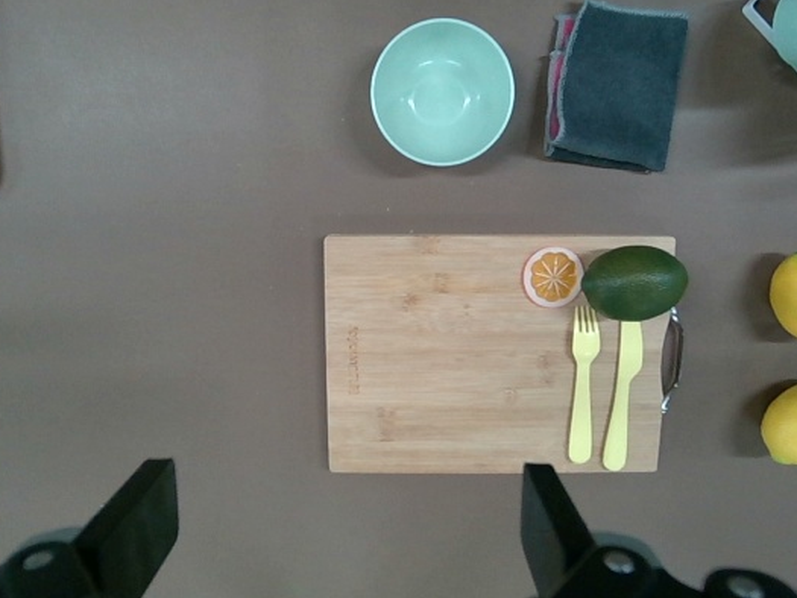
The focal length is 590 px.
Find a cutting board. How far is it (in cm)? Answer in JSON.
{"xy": [448, 371], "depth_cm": 56.9}
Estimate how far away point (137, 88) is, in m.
0.546
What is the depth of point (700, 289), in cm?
56.7
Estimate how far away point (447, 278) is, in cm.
55.4
